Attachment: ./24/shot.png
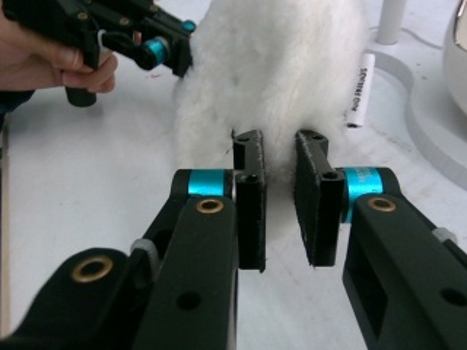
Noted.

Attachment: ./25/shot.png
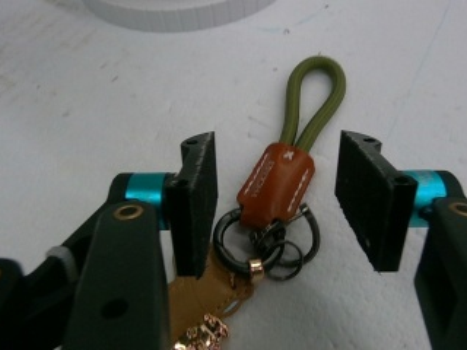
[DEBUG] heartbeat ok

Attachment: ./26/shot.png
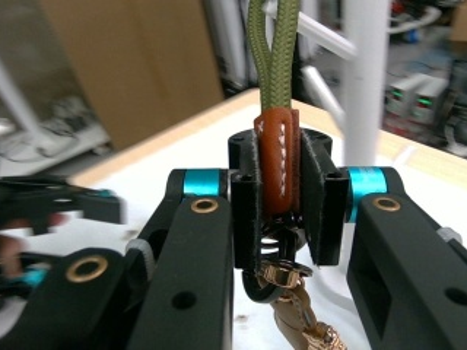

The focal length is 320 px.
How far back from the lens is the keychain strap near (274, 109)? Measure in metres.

0.100 metres.

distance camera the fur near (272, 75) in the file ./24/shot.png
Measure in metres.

0.113 metres.

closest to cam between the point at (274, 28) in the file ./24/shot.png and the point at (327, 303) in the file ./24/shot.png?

The point at (274, 28) in the file ./24/shot.png.

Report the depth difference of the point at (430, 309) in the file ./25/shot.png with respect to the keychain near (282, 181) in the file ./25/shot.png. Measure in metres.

-0.057 metres.

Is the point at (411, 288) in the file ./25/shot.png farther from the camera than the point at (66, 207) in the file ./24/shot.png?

No.

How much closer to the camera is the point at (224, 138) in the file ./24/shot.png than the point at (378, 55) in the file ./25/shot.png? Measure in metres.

0.032 metres.

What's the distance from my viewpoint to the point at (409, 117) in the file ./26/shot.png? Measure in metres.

1.514 metres.

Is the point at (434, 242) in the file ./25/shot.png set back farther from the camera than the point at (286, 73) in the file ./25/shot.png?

No.

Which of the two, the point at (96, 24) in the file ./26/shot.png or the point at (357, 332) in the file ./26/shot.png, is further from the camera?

The point at (96, 24) in the file ./26/shot.png.

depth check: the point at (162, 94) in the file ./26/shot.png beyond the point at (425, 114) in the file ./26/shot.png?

Yes.

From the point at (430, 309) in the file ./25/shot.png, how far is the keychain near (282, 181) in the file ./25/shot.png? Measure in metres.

0.068 metres.

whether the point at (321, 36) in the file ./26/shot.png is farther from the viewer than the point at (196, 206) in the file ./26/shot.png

Yes.

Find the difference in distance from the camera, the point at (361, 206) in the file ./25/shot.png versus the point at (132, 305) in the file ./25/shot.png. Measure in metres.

0.039 metres.

